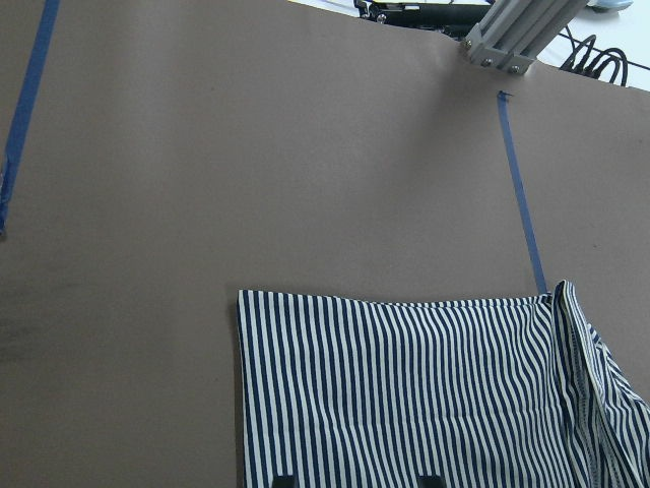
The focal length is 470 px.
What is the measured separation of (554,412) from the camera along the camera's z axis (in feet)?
1.158

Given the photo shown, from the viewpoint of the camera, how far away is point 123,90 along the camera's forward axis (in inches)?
13.51

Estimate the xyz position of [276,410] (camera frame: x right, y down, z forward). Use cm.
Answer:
(-3.0, 10.1, 29.1)

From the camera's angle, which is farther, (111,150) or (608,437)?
(608,437)

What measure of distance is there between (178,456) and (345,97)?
304mm

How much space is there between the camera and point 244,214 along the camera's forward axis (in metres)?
0.337

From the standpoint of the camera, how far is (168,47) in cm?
37.0

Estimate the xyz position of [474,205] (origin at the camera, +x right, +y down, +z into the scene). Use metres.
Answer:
(0.129, -0.035, 0.408)

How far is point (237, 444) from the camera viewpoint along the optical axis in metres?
0.277

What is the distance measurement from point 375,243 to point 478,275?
92 millimetres

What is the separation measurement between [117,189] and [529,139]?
1.233 feet

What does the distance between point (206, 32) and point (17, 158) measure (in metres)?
0.178

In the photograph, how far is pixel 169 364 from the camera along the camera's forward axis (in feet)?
0.927

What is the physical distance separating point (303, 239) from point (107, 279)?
132 millimetres

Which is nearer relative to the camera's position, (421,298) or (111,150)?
(111,150)

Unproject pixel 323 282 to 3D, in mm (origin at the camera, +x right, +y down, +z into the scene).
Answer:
(-1, 25, 336)

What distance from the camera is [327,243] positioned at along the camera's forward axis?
1.143ft

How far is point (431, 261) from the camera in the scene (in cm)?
37.2

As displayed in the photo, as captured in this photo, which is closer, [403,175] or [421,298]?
[421,298]

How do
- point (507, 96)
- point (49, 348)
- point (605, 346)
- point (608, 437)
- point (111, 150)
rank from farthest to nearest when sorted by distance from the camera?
point (507, 96) > point (605, 346) > point (608, 437) > point (111, 150) > point (49, 348)

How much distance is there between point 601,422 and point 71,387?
368 mm

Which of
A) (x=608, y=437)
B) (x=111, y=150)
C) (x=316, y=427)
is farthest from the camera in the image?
(x=608, y=437)

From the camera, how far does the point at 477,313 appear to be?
364 millimetres
